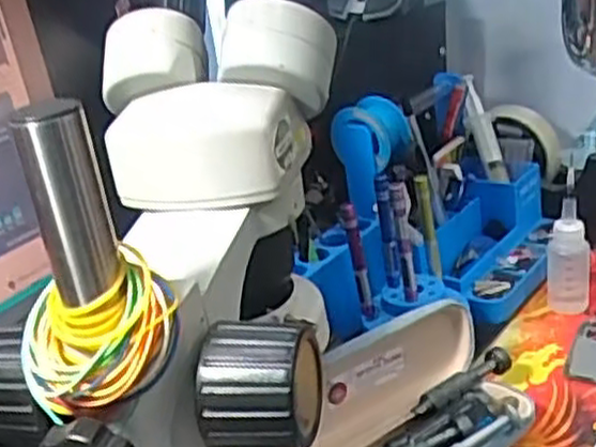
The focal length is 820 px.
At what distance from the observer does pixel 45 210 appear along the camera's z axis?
11.22 inches

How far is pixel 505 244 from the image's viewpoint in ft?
2.15

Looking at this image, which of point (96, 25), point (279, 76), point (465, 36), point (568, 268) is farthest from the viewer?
point (465, 36)

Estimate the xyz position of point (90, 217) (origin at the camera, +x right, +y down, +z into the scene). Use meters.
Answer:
(-0.074, -0.002, 0.294)

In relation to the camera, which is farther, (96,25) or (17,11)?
(96,25)

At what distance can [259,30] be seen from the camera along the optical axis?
0.40 metres

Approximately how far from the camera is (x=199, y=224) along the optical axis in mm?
406

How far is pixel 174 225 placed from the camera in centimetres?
40.9

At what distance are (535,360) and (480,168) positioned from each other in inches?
7.76

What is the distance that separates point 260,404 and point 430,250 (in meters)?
0.30

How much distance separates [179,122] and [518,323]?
1.018 ft

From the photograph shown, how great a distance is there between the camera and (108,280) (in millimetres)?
300

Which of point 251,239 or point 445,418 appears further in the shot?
point 445,418

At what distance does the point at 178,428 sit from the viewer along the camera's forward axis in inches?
12.90

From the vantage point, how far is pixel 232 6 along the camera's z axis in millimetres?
414

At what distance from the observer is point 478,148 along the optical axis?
2.309 feet

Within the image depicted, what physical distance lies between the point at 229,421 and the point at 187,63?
0.633ft

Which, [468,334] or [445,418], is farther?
[468,334]

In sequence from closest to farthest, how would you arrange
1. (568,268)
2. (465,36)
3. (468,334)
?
(468,334) → (568,268) → (465,36)

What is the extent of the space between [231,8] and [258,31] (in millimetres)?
27

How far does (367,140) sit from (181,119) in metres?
0.21

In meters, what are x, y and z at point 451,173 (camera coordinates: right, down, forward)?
(0.126, -0.041, 0.667)

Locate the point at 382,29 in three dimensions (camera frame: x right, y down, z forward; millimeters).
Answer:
(65, -150, 627)
